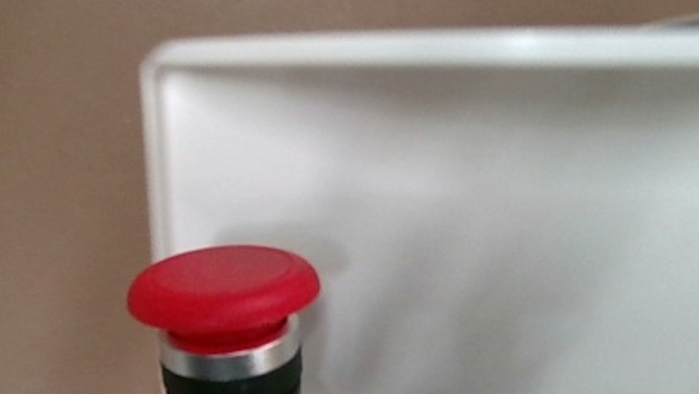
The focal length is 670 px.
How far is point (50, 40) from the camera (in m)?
0.307
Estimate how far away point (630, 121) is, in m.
0.160
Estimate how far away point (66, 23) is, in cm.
30.4
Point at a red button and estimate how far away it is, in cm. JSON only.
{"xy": [221, 299], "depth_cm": 12.6}
